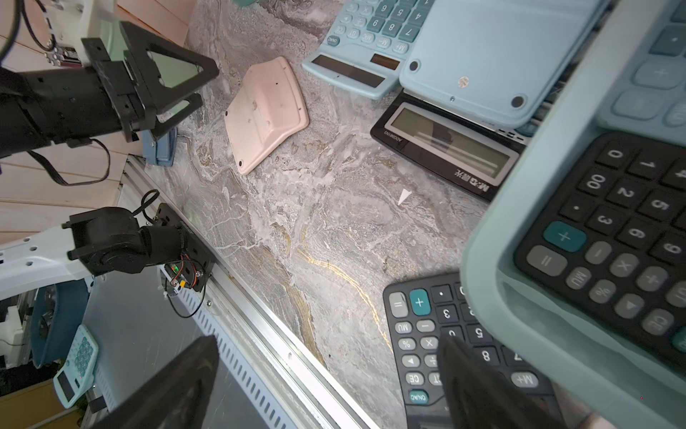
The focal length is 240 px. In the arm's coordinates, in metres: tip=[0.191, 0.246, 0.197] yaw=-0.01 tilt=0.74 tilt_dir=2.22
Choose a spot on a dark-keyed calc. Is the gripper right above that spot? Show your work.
Dark-keyed calc: at (613, 223)
Going straight down, the gripper lands at: (413, 280)
Gap right in the picture ≈ 0.139 m
Gap up in the picture ≈ 0.051 m
Picture right, in the arm's axes = (cos(yaw), sin(yaw)) = (cos(-0.01), sin(-0.01)) = (1.000, -0.010)
Picture up, in the arm's axes = (-sin(yaw), cos(yaw)) = (0.010, 1.000)
Move = gap right × picture right + gap up × picture up = 0.139 × (1.000, -0.010) + 0.051 × (0.010, 1.000) = (0.140, 0.050) m
Target = tip + move = (0.191, 0.246) + (0.140, 0.050) = (0.331, 0.296) m
Length of the move = √(0.140² + 0.050²) = 0.149 m
Lined up (within 0.02 m)? 0.149 ≥ 0.02, so no
